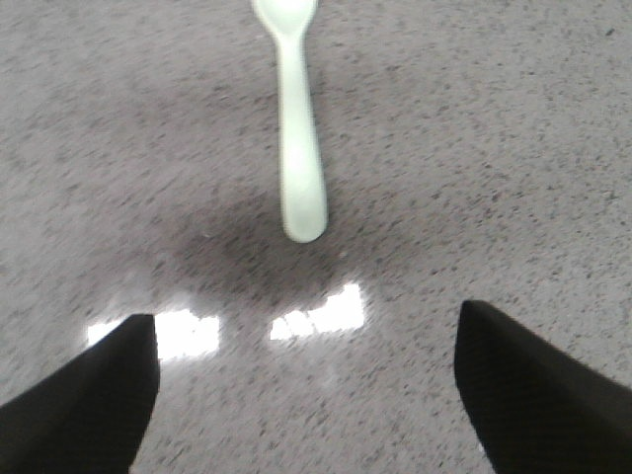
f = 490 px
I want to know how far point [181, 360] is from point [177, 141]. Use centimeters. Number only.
11.2
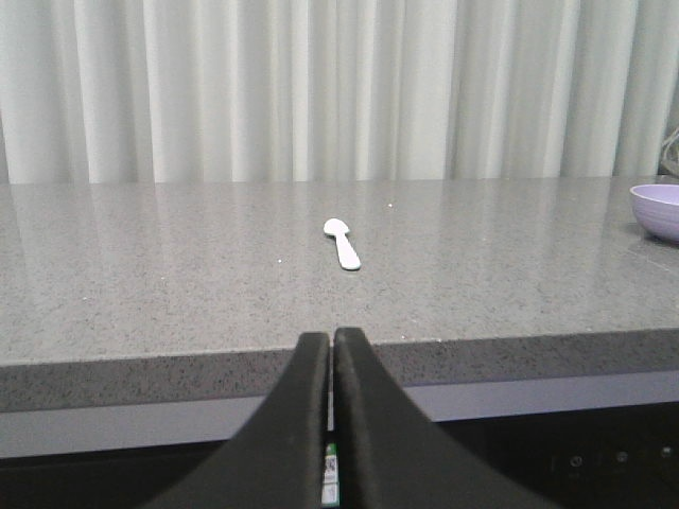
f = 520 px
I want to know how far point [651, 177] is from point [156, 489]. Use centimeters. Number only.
108.1
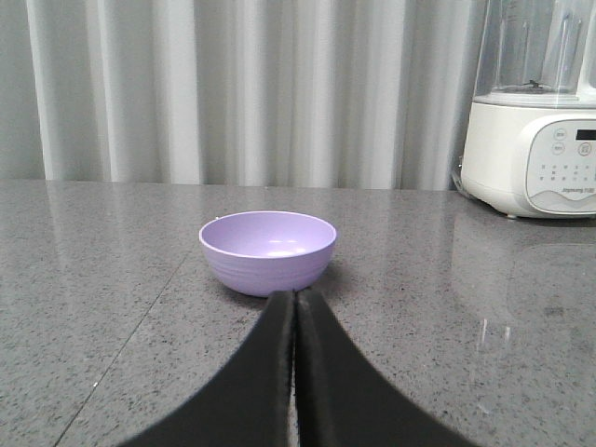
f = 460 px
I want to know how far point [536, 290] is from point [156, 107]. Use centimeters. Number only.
70.2
